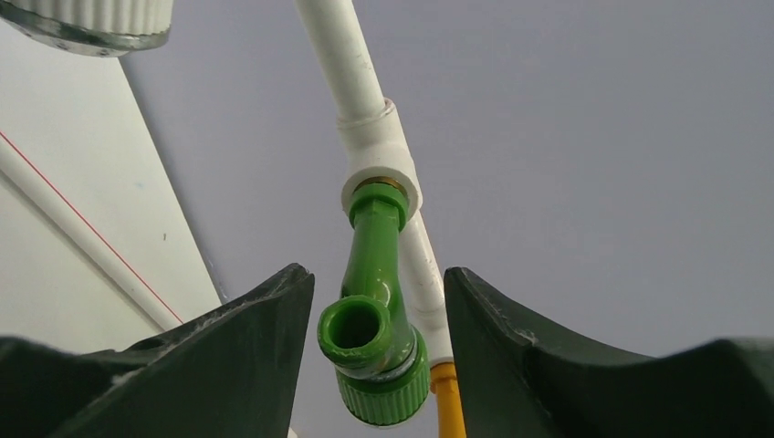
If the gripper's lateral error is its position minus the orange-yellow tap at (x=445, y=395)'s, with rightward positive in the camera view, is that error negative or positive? Negative
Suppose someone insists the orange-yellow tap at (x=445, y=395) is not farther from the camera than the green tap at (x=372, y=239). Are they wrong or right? Wrong
